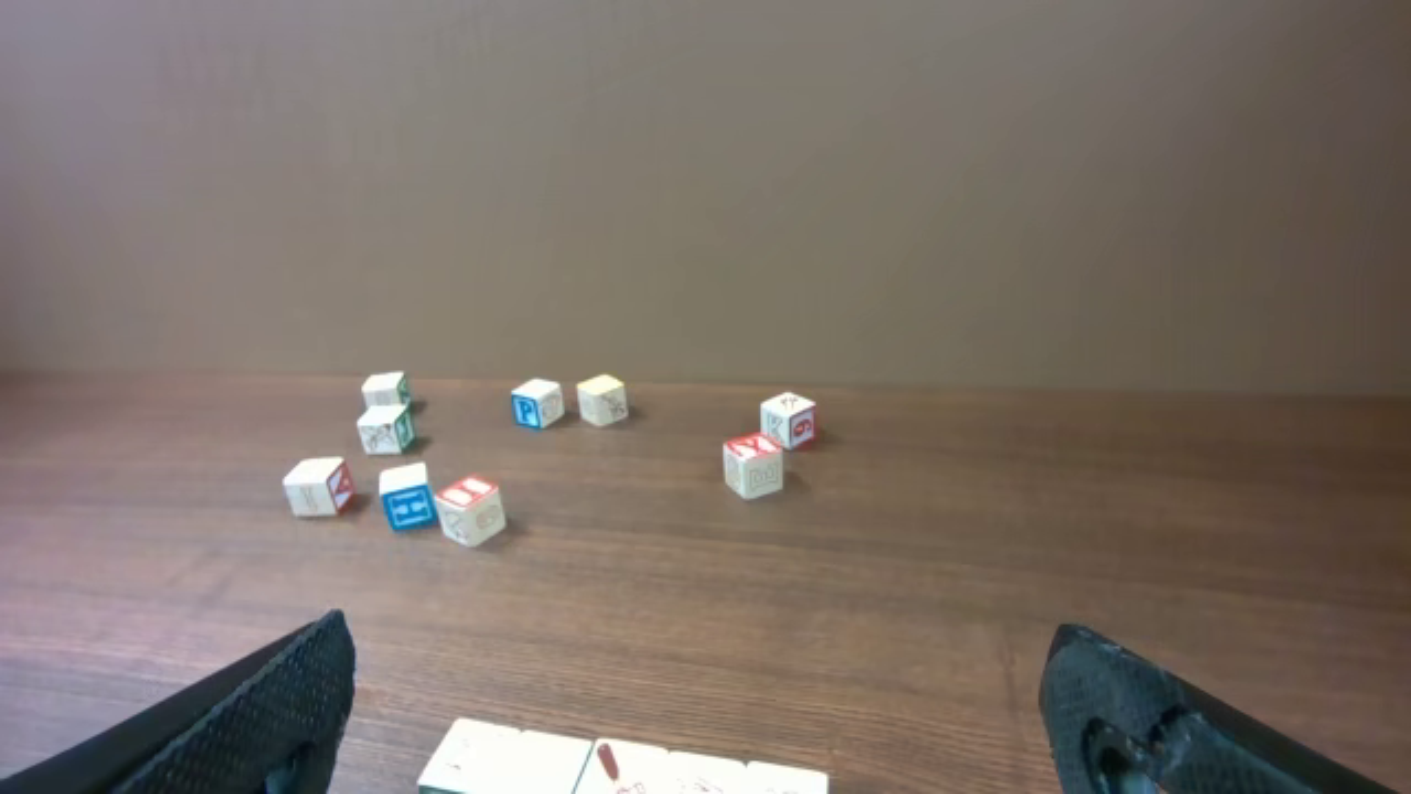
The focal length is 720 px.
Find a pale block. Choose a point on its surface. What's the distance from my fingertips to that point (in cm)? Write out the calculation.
Where the fingertips would meet: at (697, 657), depth ≈ 9.5 cm
Pale block: at (752, 451), depth ≈ 47.3 cm
Ahead = object depth − fingertip depth = 47.3 − 9.5 = 37.8 cm
Right of the fingertips ≈ 3.6 cm
Down from the fingertips ≈ 0.2 cm
Total distance = √(ahead² + right² + down²) = √(37.8² + 3.6² + 0.2²) = 38.0 cm
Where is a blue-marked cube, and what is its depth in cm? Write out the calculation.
Pixel: (404, 484)
Opposite edges: (401, 468), (412, 527)
Size in the image = √((412 − 401)² + (527 − 468)²) = 60 px
True size ≈ 3.9 cm
Depth = focal length × true size / size in the image = 720 × 3.9 / 60 = 46.8 cm
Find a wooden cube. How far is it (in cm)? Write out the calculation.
Pixel: (316, 481)
Opposite edges: (315, 460), (322, 515)
Size in the image = √((322 − 315)² + (515 − 460)²) = 55 px
True size ≈ 3.8 cm
Depth = focal length × true size / size in the image = 720 × 3.8 / 55 = 49.7 cm
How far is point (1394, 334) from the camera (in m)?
0.536
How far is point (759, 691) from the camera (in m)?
0.327
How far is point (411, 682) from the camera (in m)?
0.346
